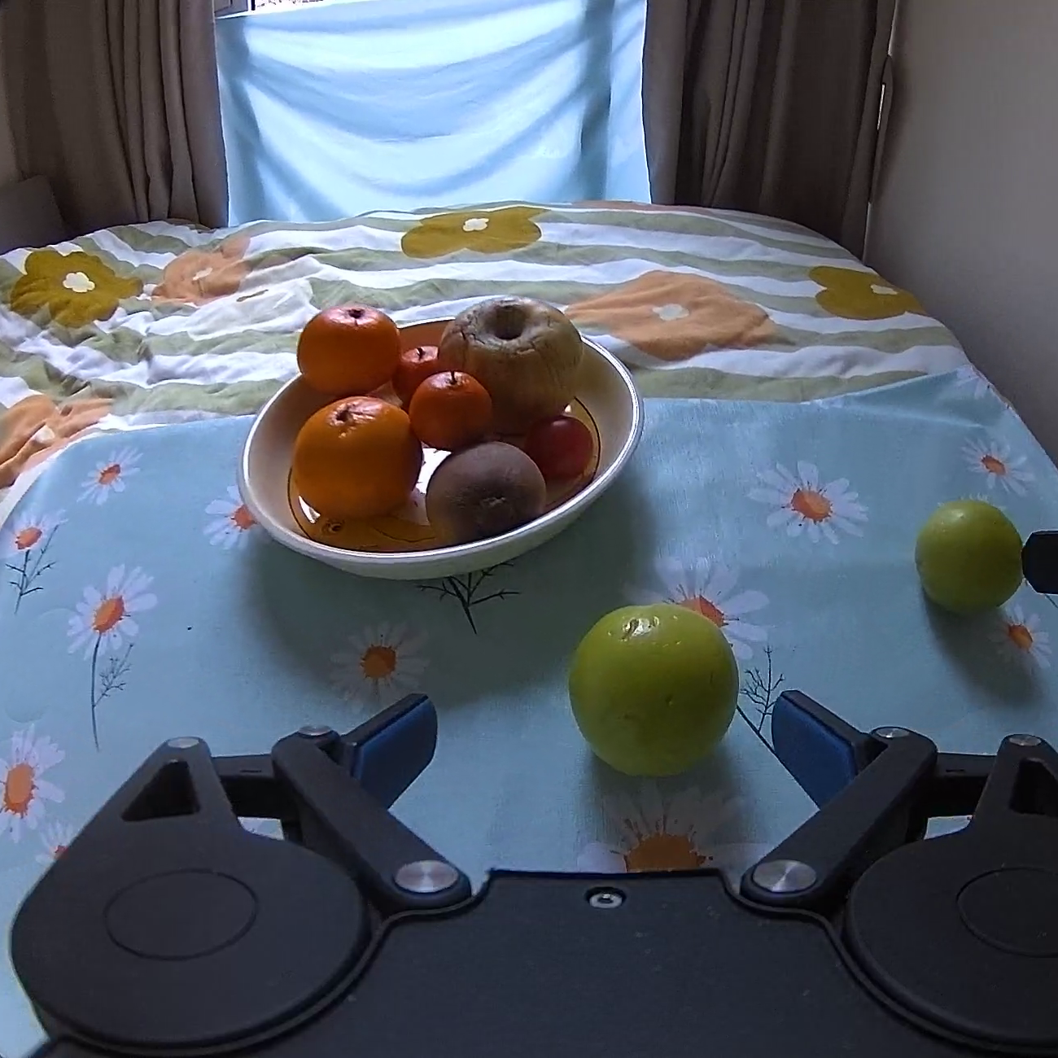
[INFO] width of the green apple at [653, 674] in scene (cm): 5.3
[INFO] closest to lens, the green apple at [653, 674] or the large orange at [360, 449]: green apple
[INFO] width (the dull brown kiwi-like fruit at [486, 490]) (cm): 4.7
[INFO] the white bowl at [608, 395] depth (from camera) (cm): 30.3
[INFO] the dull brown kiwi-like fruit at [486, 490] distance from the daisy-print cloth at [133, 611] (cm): 19.3
